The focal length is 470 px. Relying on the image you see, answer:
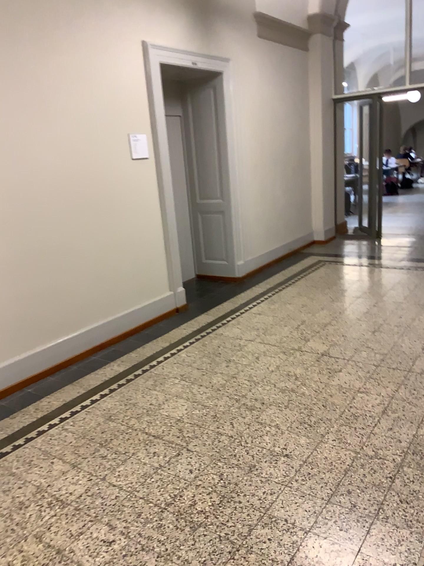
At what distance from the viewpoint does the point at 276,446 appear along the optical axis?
247cm

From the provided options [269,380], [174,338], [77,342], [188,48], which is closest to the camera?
[269,380]

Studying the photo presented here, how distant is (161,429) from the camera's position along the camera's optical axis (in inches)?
107

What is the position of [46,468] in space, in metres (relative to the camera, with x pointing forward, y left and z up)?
(2.44, 0.85, -0.99)

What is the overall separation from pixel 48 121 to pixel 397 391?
118 inches

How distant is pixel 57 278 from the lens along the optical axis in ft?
11.9

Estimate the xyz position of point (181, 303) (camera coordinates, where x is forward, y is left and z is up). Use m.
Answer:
(4.84, 0.31, -0.27)

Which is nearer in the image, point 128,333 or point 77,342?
point 77,342

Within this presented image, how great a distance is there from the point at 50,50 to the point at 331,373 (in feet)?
9.94

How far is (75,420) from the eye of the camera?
2.88 meters

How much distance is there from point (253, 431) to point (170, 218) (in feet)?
8.30

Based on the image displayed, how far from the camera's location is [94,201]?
12.6 feet

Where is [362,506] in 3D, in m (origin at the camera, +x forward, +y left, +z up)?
(2.02, -0.65, -0.98)

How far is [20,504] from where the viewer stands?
2193mm

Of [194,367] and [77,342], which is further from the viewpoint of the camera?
[77,342]

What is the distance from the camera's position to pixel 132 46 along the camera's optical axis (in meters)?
4.04

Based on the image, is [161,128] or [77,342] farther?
[161,128]

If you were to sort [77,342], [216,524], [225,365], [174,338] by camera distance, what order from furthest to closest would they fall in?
[174,338], [77,342], [225,365], [216,524]

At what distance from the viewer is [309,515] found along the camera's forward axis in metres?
1.99

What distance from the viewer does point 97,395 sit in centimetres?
316

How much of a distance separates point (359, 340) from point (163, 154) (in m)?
2.43

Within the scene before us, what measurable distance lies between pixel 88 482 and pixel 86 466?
0.44ft

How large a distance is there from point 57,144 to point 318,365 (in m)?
2.50
